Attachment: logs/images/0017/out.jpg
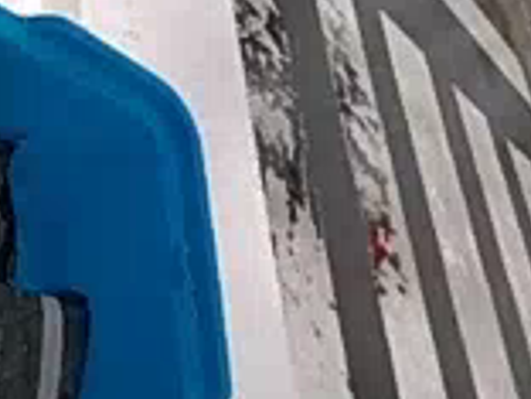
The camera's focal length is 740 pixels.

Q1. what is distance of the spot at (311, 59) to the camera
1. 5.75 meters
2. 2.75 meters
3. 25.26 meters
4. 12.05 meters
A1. 2. 2.75 meters

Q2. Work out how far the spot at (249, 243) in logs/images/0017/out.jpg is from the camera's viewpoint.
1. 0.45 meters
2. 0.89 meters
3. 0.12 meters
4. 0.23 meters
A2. 1. 0.45 meters

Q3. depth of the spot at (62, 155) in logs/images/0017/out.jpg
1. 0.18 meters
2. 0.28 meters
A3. 2. 0.28 meters

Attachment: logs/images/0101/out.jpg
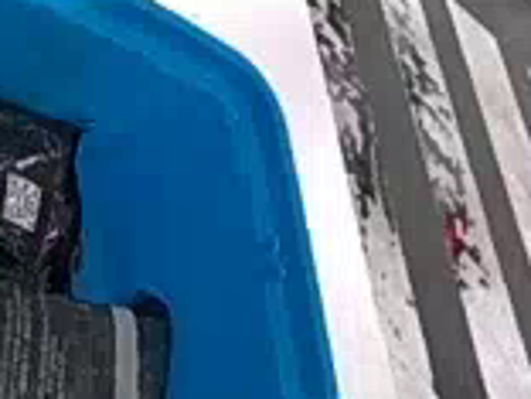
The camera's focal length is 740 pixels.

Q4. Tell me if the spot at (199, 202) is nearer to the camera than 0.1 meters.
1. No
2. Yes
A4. 1. No

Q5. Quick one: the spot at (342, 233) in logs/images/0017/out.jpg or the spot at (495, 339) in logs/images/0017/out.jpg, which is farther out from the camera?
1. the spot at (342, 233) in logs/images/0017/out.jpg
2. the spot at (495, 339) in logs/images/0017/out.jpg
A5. 2. the spot at (495, 339) in logs/images/0017/out.jpg

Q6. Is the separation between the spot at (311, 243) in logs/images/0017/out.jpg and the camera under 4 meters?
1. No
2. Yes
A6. 2. Yes

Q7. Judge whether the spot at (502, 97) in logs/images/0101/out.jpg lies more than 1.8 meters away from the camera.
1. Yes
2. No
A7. 1. Yes

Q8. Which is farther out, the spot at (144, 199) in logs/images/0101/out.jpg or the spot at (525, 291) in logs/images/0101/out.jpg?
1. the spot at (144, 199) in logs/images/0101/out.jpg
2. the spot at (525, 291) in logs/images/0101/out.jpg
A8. 2. the spot at (525, 291) in logs/images/0101/out.jpg

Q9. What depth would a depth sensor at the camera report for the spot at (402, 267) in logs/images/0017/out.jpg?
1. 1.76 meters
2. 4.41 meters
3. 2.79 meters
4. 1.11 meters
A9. 3. 2.79 meters

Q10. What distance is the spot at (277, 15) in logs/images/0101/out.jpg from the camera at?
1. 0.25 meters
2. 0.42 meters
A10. 2. 0.42 meters

